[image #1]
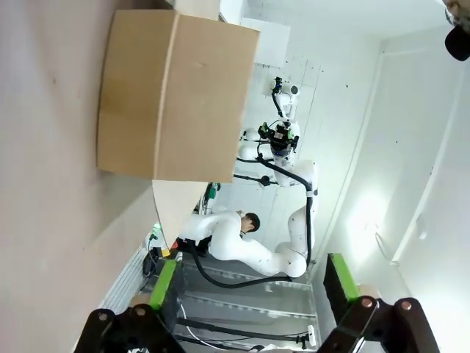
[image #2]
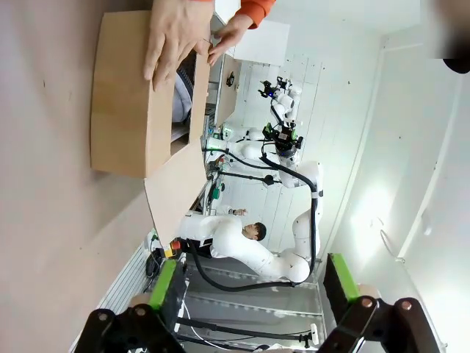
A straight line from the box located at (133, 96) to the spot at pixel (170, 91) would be 9 cm long.
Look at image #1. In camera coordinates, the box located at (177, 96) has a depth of 35 cm.
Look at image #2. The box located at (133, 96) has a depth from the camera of 34 cm.
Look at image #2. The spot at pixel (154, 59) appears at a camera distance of 32 cm.
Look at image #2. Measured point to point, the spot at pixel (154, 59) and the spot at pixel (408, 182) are 246 cm apart.
